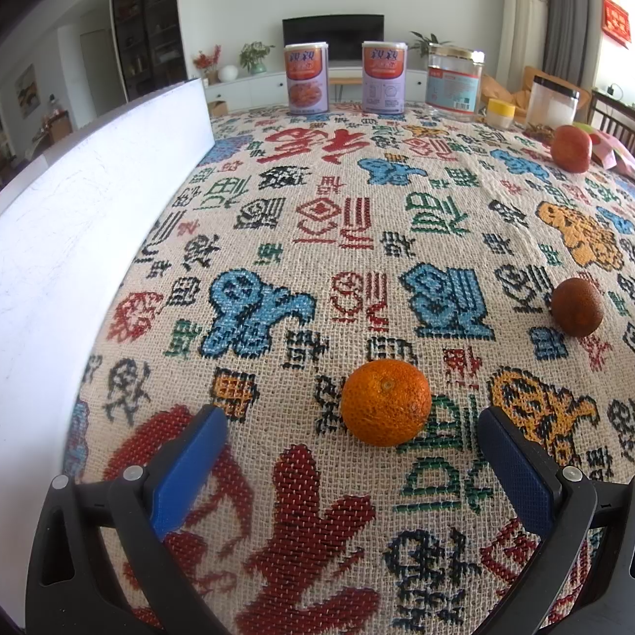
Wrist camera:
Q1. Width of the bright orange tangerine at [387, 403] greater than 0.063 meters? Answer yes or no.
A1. no

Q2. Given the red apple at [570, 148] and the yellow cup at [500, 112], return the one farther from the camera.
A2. the yellow cup

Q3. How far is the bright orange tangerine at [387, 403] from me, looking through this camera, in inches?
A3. approx. 3.7 inches

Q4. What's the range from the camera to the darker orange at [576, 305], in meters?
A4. approx. 0.120 meters

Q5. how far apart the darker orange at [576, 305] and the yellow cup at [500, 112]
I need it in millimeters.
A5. approx. 419 millimeters

